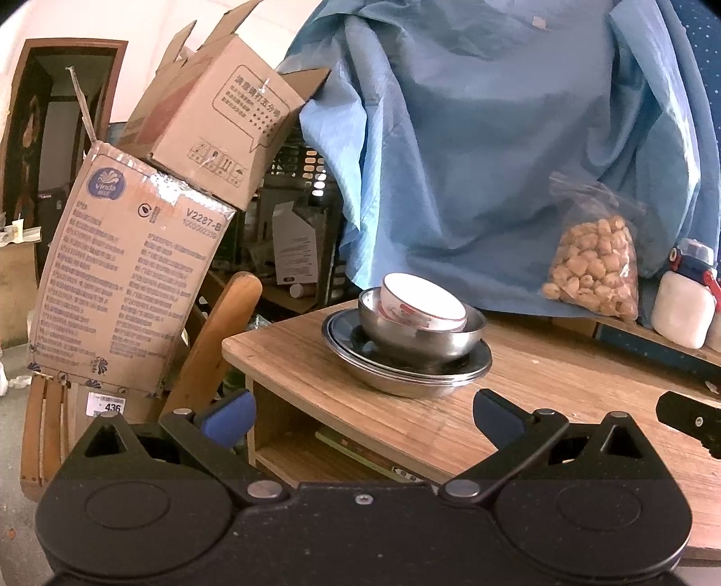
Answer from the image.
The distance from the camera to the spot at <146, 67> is 1.731 metres.
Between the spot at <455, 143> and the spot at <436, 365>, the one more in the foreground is the spot at <436, 365>.
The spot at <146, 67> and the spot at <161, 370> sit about 2.843 metres from each other.
